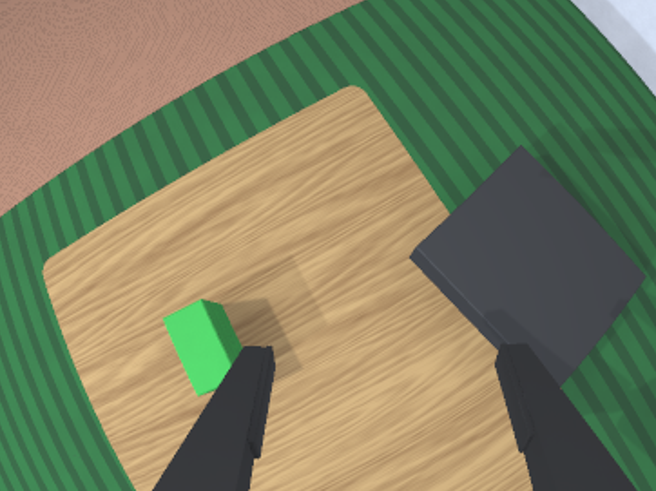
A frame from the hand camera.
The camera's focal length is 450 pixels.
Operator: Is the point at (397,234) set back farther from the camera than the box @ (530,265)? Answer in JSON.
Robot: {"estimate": true}
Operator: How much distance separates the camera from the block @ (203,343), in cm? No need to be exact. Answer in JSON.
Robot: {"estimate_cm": 24}
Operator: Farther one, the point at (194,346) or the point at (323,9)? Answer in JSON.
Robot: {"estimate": "point at (323,9)"}
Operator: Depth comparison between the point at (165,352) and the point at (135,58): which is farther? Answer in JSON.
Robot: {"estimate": "point at (135,58)"}
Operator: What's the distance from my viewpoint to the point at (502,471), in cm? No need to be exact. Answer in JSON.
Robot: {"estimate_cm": 25}
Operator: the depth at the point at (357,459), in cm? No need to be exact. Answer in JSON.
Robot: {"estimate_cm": 26}
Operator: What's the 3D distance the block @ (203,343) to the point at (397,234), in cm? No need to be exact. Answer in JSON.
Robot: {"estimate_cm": 13}
